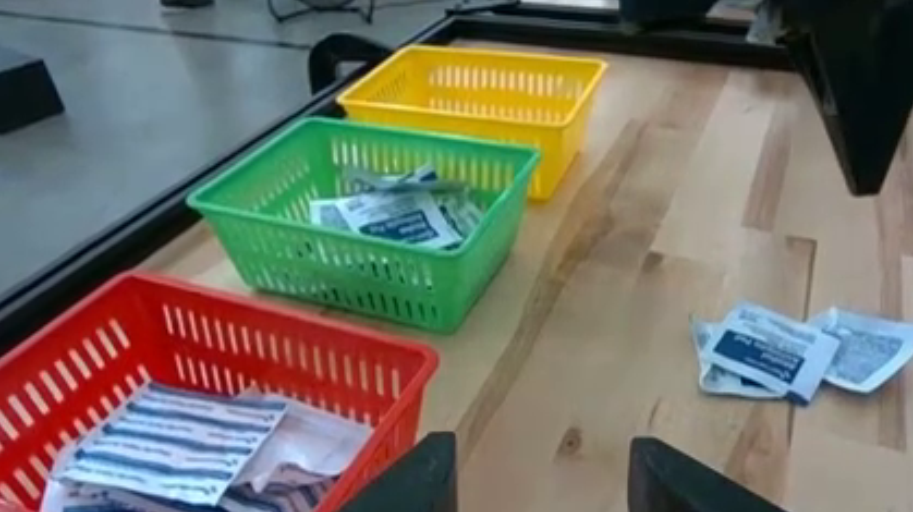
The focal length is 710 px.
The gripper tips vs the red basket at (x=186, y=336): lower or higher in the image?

In the image, the gripper tips appear lower than the red basket at (x=186, y=336).

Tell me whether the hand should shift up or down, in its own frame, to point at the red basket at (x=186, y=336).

Move down.

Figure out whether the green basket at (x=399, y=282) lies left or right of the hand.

The green basket at (x=399, y=282)? left.

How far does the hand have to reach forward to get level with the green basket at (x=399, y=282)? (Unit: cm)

About 22.3 cm, forward only.

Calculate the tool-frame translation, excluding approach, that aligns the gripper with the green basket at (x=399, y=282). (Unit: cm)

Move 5.1 cm left and 3.1 cm down.

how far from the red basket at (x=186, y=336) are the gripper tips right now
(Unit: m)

The red basket at (x=186, y=336) is 0.236 m away.

